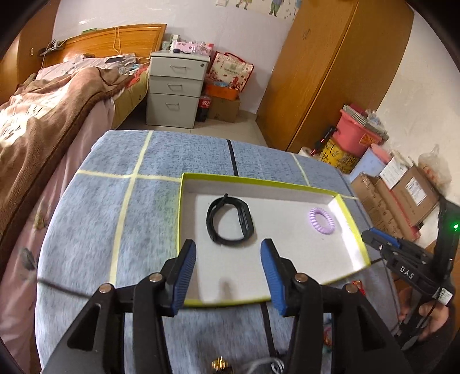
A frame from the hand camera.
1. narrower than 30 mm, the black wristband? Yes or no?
no
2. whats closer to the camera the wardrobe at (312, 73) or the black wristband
the black wristband
